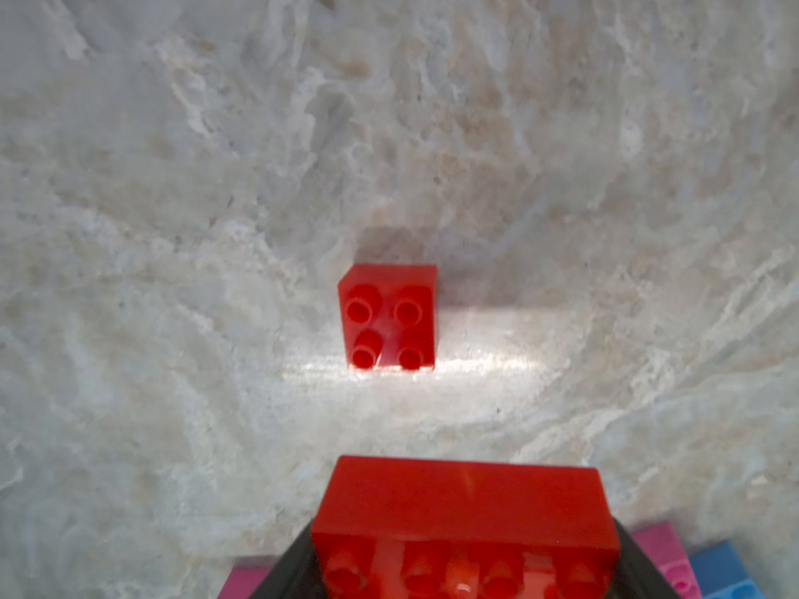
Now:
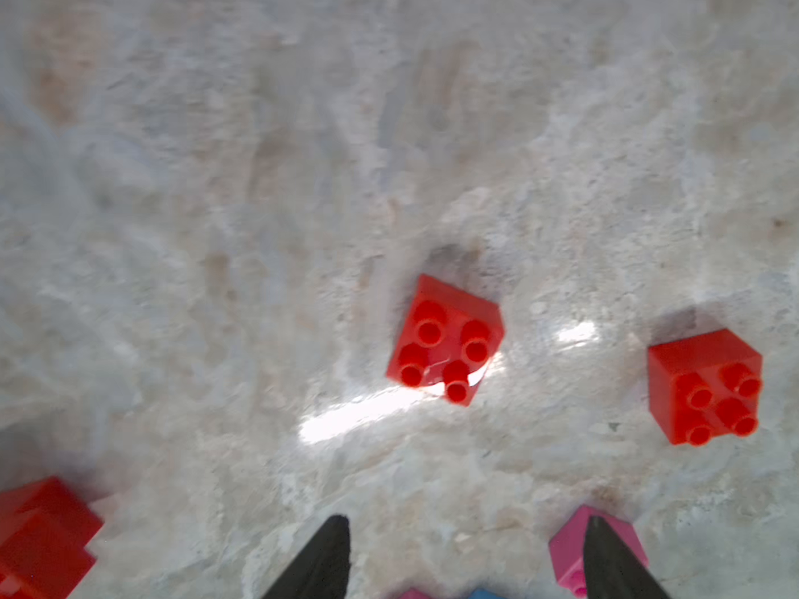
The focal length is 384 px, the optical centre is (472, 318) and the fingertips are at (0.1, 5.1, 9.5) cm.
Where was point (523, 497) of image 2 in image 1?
out of view
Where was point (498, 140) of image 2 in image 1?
out of view
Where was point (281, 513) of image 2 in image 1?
[619, 394]
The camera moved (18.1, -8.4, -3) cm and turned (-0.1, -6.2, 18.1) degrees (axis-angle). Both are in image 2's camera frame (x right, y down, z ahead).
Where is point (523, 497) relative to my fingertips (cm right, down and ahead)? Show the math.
In image 1: out of view, so can't triangulate
Depth ≈ 19.0 cm
Right of the camera ≈ 2.5 cm
Down from the camera ≈ 8.3 cm
From the fingertips = (right, down, depth) - fingertips = (2.5, 8.3, 19.0) - (0.1, 5.1, 9.5) = (2.4, 3.2, 9.5) cm
Between the fingers? no
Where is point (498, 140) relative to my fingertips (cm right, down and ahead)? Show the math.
In image 1: out of view, so can't triangulate
Depth ≈ 12.8 cm
Right of the camera ≈ 0.9 cm
Down from the camera ≈ -5.6 cm
From the fingertips = (right, down, depth) - fingertips = (0.9, -5.6, 12.8) - (0.1, 5.1, 9.5) = (0.8, -10.7, 3.3) cm
Between the fingers? no
